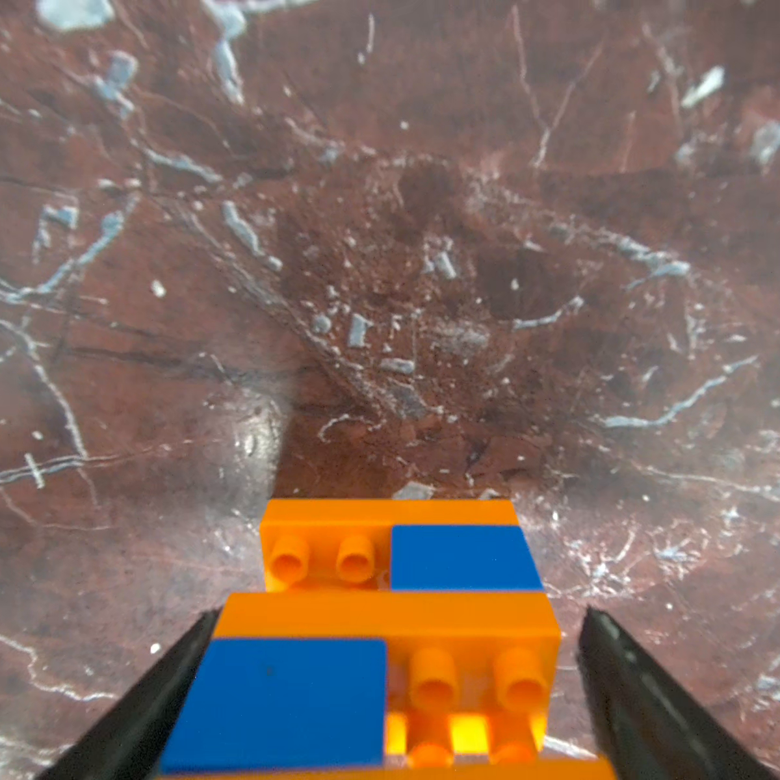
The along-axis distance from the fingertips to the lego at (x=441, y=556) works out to 0.005 m.
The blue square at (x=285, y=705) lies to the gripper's left.
